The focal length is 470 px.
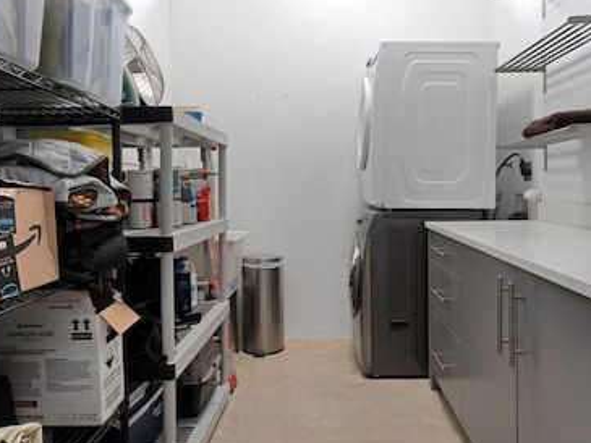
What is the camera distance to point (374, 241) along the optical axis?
2619 millimetres

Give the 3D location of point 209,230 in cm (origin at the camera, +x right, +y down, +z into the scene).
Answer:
(-34, 3, 192)

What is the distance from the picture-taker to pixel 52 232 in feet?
3.55

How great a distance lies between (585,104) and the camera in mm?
2015

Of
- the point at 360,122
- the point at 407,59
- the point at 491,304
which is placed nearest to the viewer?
the point at 491,304

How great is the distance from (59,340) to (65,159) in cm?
45

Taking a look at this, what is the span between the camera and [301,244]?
3.42 m

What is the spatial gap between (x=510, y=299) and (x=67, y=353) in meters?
1.21

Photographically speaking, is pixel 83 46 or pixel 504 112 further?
pixel 504 112

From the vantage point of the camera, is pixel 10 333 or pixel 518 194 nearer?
pixel 10 333

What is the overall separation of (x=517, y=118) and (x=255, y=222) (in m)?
1.88

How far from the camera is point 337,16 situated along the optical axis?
3.26 m

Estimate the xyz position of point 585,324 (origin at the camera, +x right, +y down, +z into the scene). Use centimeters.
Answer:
(60, 21, 97)

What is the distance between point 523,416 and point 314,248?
221 centimetres

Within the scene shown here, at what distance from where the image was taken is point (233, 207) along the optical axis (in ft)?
11.3

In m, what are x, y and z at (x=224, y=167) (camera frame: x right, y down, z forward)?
(-0.36, -0.28, 2.39)

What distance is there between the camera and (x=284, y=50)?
331 cm

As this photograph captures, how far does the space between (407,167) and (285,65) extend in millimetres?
1291

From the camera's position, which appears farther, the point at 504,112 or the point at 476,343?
the point at 504,112

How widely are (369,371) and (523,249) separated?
151 cm

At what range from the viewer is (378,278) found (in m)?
2.62

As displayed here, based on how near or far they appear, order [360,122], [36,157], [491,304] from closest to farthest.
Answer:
[36,157]
[491,304]
[360,122]

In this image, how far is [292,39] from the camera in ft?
10.8
